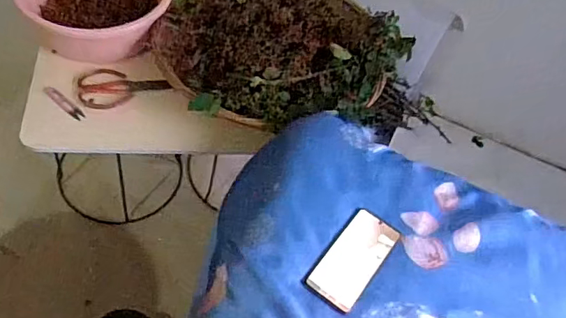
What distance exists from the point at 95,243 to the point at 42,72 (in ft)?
1.63

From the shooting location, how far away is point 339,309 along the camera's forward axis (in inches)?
27.39

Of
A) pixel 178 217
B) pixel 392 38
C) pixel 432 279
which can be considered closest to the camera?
pixel 432 279

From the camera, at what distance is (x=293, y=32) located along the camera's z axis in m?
1.04

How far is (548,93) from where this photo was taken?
171.0cm

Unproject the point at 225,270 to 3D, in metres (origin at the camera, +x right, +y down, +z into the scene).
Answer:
(-0.083, 0.161, 0.721)

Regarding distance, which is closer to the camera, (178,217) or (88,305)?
(88,305)

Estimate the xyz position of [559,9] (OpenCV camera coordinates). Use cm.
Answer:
(86.1, -46.9, 165.8)

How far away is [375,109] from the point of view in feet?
5.16

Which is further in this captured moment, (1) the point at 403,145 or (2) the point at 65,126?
(1) the point at 403,145

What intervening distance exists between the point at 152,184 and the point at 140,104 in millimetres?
430

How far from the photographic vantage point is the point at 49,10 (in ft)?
3.44

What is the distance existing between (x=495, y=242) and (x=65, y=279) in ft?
3.27

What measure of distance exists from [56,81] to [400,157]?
679mm

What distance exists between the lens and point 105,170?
4.360ft

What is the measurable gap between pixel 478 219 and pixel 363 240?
0.634ft

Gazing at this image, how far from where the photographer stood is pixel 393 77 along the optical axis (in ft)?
5.11

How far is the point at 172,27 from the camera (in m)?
1.03

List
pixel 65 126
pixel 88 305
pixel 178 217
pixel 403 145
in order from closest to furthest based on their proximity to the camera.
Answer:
pixel 65 126 < pixel 88 305 < pixel 178 217 < pixel 403 145

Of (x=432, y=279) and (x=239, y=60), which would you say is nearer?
(x=432, y=279)

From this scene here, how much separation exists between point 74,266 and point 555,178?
5.075 feet

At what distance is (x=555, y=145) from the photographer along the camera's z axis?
1.77 metres

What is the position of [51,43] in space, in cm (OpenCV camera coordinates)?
(-48.0, -24.0, 101.5)
